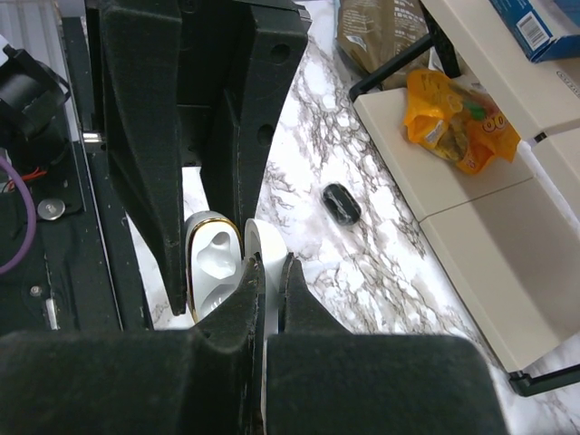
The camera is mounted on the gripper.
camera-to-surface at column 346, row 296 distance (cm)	47.6
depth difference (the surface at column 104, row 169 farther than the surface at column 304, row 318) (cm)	39.6
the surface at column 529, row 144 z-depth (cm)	35.7
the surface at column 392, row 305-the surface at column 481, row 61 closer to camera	surface at column 481, row 61
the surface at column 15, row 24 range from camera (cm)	54.1
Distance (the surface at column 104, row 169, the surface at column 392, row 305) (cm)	43.5
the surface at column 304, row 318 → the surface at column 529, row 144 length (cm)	37.5
